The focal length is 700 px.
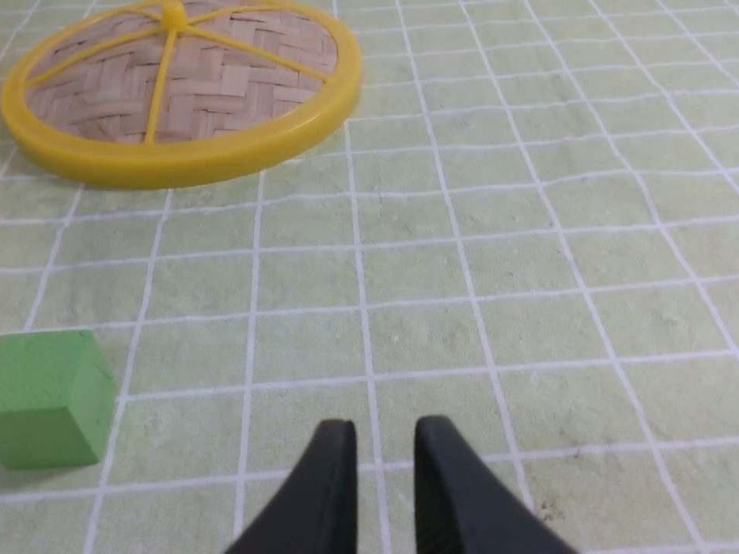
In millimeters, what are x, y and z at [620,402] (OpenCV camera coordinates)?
(94, 47, 263)

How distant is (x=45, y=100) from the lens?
41.0cm

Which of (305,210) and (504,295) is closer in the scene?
(504,295)

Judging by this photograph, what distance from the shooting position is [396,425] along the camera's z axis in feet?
0.844

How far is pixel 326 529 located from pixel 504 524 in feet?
0.067

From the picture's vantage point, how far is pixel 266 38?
0.445 metres

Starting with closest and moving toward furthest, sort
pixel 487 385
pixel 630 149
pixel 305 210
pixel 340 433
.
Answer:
pixel 340 433 < pixel 487 385 < pixel 305 210 < pixel 630 149

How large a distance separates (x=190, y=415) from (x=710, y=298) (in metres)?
0.221

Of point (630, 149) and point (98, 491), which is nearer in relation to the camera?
point (98, 491)

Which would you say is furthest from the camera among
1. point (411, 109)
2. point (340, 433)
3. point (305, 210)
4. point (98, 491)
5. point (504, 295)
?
point (411, 109)

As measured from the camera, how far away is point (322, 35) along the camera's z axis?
1.523 ft

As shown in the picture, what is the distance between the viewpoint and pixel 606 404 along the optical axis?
0.262 meters

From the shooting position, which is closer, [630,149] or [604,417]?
[604,417]

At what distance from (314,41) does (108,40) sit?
0.422 ft

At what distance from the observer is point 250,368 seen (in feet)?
0.916

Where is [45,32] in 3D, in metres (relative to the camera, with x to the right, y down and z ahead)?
(-0.245, -0.184, 0.528)

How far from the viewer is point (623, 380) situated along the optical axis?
0.887 feet

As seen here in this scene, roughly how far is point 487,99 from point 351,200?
0.132 m

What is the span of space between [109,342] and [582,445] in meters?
0.192

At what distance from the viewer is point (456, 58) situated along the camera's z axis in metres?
0.480

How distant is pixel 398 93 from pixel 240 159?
124 mm

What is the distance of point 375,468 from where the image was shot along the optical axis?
0.800 feet

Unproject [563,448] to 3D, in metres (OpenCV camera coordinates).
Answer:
(0.069, 0.061, 0.249)
